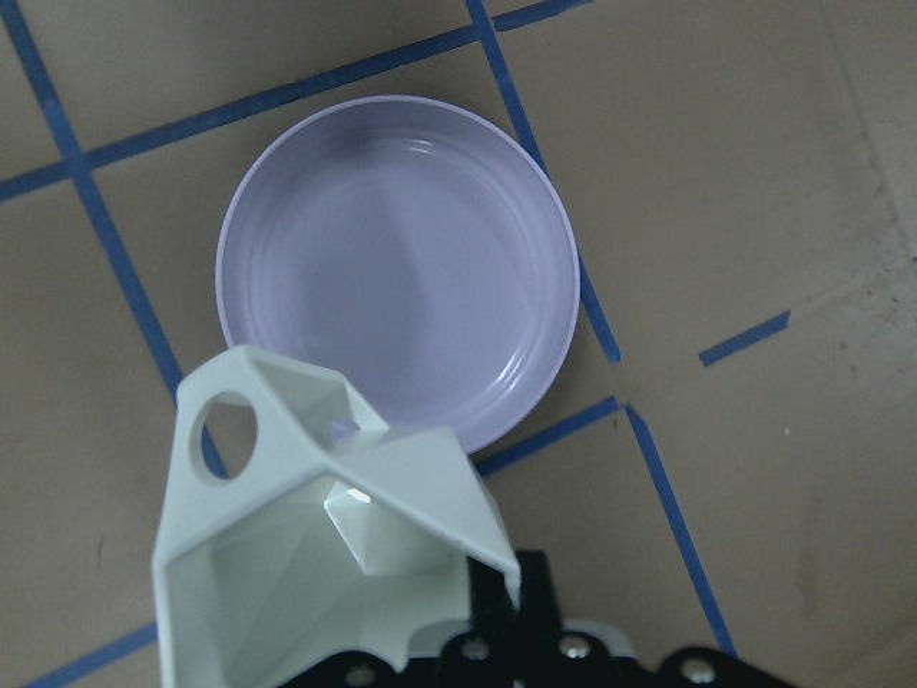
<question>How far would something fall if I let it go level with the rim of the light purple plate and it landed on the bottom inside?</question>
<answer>21mm.</answer>
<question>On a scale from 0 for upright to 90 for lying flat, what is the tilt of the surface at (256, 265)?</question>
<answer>63 deg.</answer>
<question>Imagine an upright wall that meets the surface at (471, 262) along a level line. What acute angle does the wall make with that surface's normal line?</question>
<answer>1 deg.</answer>
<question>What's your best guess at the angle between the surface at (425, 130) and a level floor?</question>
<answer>39 deg.</answer>
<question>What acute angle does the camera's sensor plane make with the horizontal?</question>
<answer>13 deg.</answer>
